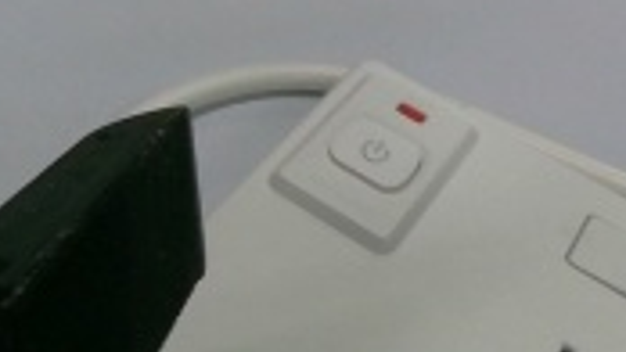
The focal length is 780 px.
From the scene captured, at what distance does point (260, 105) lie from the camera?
202 millimetres

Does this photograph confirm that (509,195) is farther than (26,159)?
No

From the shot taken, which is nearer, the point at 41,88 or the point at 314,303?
the point at 314,303

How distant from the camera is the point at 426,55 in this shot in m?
0.215

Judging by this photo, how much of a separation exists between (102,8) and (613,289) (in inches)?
5.95

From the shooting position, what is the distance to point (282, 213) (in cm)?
15.5

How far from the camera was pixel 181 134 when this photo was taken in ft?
0.320

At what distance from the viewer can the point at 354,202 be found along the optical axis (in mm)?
154

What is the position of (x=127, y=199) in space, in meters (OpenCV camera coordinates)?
(-0.018, 0.002, 0.084)

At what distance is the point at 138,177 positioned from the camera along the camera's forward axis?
87 mm

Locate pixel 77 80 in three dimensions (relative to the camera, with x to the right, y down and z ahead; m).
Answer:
(-0.058, -0.024, 0.205)

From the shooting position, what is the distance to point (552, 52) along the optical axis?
21.8 centimetres

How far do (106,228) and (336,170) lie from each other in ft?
0.270

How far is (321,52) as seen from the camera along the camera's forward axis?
0.214 metres

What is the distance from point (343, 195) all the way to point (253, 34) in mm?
78

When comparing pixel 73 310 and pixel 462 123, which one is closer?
pixel 73 310

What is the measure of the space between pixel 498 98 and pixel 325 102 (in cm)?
6.0
